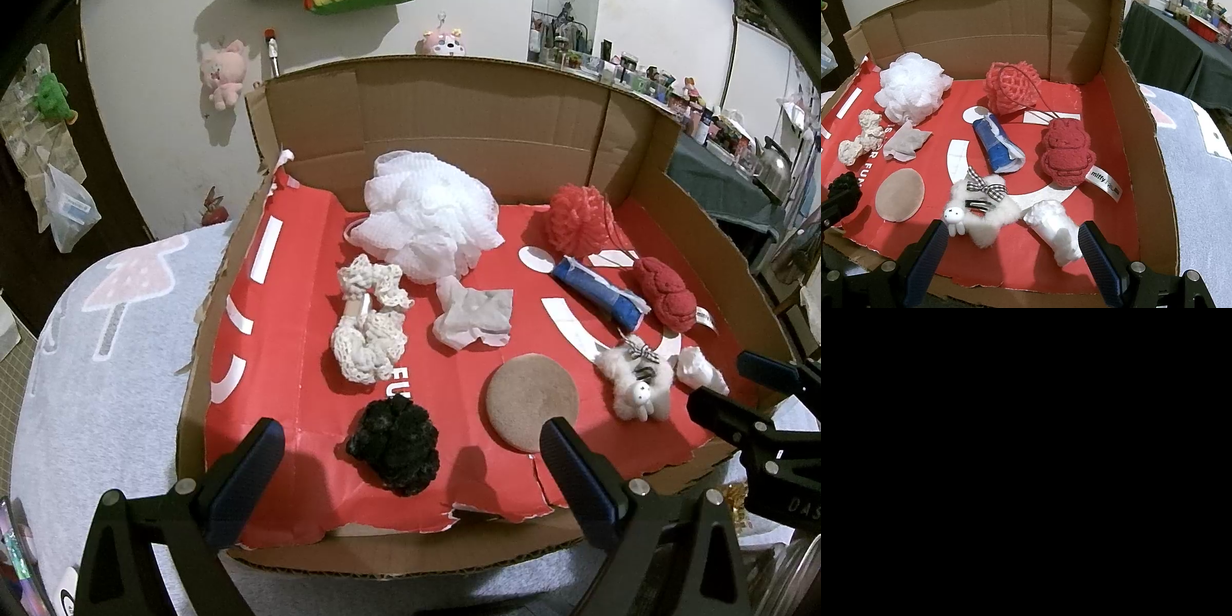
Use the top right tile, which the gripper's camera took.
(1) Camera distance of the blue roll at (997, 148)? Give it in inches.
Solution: 7.3 in.
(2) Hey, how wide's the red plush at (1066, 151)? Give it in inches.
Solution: 1.8 in.
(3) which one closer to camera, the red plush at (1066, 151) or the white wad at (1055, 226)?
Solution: The white wad.
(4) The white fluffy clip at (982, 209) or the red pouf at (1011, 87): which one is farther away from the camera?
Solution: The red pouf.
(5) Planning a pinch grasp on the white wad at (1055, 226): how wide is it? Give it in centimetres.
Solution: 2.5 cm.
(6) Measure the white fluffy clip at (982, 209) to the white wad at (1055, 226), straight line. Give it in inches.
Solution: 2.2 in.
